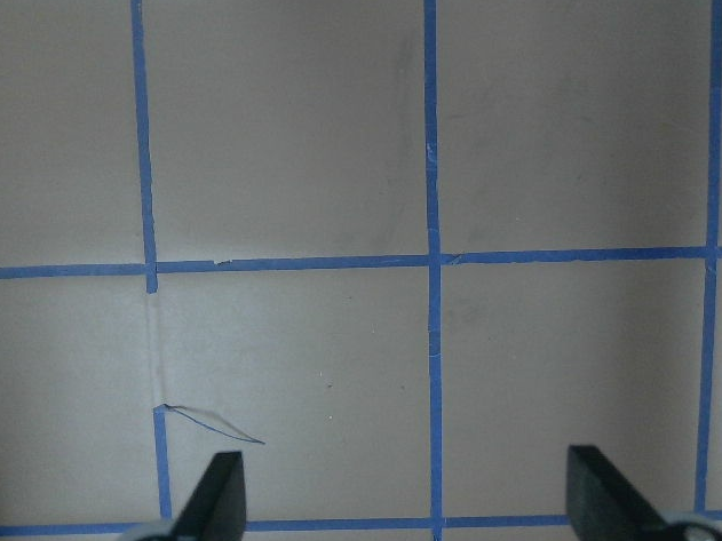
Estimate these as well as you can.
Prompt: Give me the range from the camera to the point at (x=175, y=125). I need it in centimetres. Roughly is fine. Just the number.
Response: 45

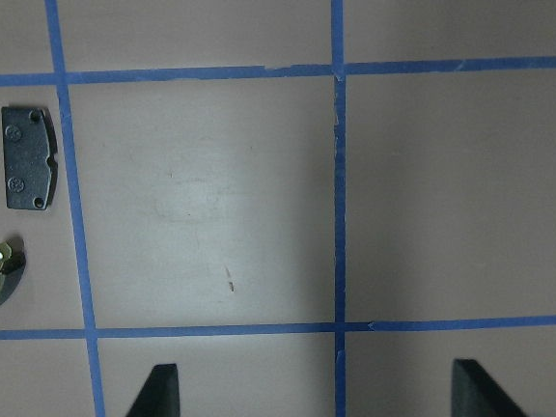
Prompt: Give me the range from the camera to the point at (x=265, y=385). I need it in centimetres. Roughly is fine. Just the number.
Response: 45

